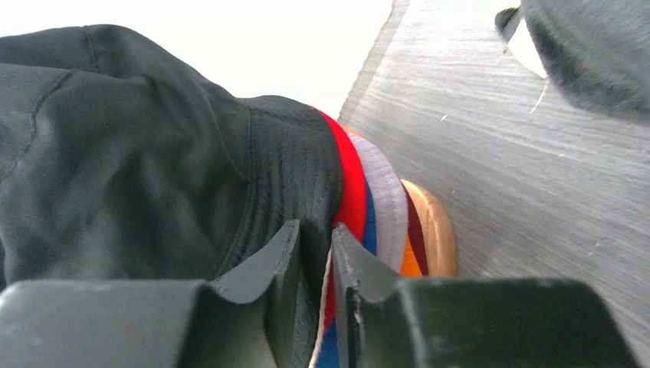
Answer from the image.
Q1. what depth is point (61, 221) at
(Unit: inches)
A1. 5.0 inches

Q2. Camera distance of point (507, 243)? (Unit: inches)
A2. 8.8 inches

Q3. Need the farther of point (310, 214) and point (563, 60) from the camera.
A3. point (563, 60)

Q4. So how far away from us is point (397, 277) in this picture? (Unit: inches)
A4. 3.4 inches

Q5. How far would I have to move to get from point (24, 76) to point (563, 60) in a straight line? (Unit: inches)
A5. 10.5 inches

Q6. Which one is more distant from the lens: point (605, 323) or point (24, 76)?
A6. point (24, 76)

